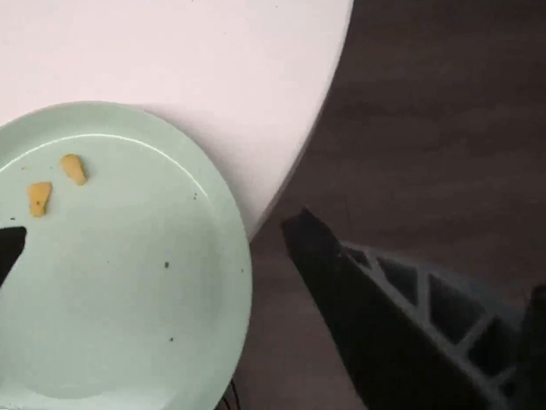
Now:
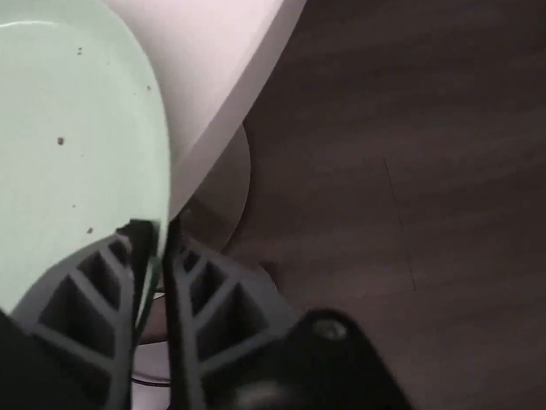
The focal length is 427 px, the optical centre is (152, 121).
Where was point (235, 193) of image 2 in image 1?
hidden
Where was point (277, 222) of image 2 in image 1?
hidden
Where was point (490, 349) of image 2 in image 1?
hidden
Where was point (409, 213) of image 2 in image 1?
[362, 242]
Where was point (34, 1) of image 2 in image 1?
[113, 119]
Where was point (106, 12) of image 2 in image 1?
[177, 150]
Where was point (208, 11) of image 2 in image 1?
[242, 149]
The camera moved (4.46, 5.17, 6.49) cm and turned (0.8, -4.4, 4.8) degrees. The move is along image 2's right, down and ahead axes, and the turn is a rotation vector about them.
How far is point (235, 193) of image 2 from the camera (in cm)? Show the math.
Match in image 1: hidden, so can't triangulate
Depth ≈ 85.6 cm
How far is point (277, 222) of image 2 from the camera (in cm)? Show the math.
Match in image 1: hidden, so can't triangulate
Depth ≈ 81.8 cm
